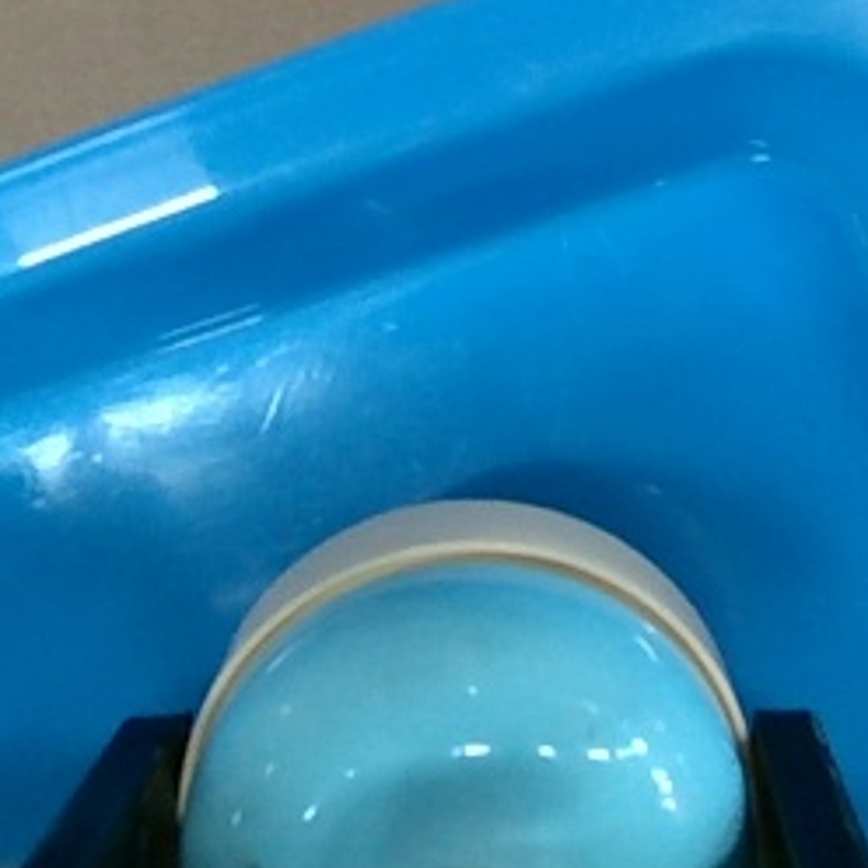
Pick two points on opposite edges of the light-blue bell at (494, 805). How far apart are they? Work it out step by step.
Real size ≈ 5.6 cm
Edges: (180, 805), (750, 805)
Size in the image = 750 − 180 = 570 px
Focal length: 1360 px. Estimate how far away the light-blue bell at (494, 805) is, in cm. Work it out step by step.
Distance = focal length × real size ÷ size in the image = 1360 × 5.6 ÷ 570 = 13.4 cm
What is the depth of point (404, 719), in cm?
12.3
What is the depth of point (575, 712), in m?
0.125
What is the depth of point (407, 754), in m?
0.122
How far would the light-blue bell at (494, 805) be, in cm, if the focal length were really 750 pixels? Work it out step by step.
Distance = focal length × real size ÷ size in the image = 750 × 5.6 ÷ 570 = 7.4 cm
